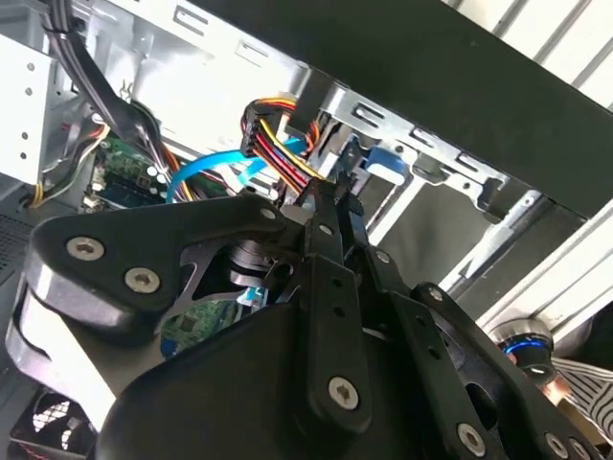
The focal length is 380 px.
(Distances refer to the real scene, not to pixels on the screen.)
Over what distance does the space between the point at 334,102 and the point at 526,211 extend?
0.096 m

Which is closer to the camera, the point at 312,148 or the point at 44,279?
the point at 44,279

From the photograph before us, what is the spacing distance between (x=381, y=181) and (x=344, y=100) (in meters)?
0.049

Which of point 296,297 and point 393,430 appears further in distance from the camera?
point 296,297

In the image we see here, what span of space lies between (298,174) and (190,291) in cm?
8.6

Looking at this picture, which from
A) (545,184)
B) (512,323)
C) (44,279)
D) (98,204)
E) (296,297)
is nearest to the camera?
(44,279)

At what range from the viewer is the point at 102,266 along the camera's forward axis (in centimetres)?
6.9

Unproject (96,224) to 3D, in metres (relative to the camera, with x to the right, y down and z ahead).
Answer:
(-0.042, -0.001, 0.077)

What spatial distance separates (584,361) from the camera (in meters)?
0.716

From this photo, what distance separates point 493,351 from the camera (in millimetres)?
102

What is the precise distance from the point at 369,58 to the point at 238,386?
0.357 feet

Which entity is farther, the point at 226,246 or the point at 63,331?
the point at 226,246

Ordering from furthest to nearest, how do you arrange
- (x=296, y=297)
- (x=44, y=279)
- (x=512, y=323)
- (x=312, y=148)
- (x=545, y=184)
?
(x=512, y=323) → (x=312, y=148) → (x=545, y=184) → (x=296, y=297) → (x=44, y=279)

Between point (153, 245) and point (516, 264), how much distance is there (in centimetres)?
15.8

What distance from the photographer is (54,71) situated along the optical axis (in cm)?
14.6

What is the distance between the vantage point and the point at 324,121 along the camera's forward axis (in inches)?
8.76

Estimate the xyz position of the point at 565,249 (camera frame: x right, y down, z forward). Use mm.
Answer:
(264, 22, 380)

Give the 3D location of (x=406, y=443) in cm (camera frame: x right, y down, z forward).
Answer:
(1.8, 3.8, 6.7)

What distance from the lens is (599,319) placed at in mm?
696

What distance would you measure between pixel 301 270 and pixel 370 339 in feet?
0.079

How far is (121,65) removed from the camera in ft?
0.777

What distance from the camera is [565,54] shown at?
28.4cm

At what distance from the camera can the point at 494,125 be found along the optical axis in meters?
0.136
